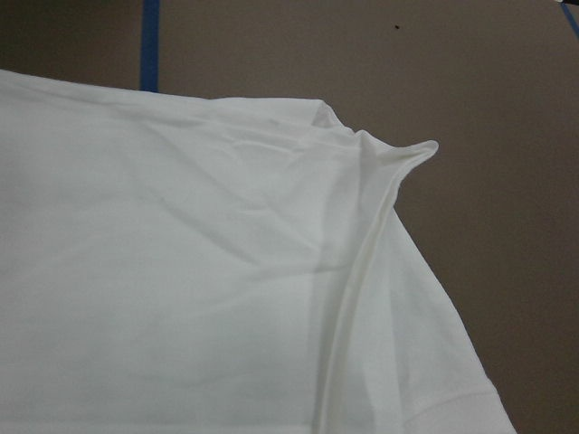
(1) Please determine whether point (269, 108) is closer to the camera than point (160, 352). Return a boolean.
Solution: false
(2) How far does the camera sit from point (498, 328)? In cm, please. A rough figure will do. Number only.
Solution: 23
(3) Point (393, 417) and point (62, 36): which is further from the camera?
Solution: point (62, 36)
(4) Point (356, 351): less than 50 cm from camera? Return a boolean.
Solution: true
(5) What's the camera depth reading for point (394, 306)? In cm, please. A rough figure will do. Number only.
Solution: 22
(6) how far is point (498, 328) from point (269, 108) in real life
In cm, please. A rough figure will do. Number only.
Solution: 18
